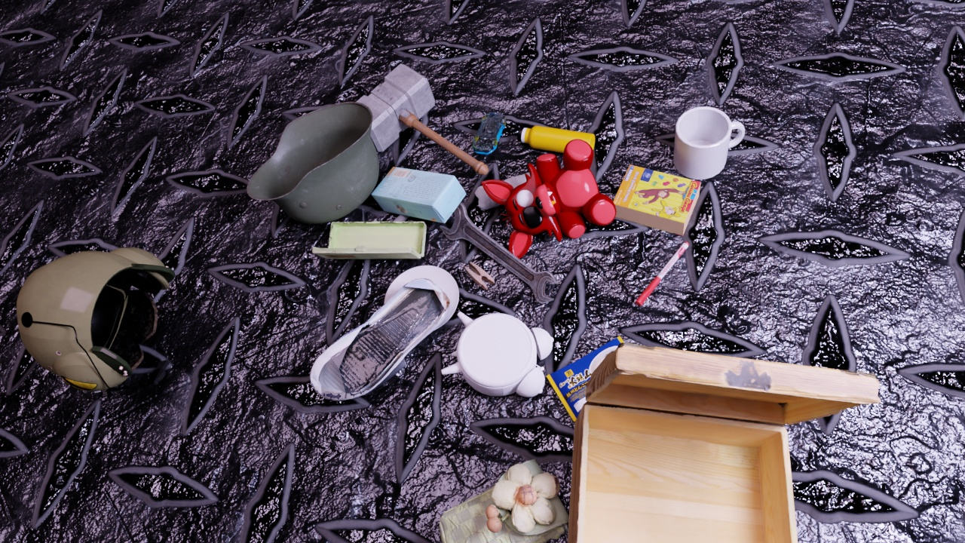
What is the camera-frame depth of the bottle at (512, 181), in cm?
127.3
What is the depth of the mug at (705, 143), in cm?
121.3
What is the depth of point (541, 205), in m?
1.144
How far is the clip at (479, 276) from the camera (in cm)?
121.1
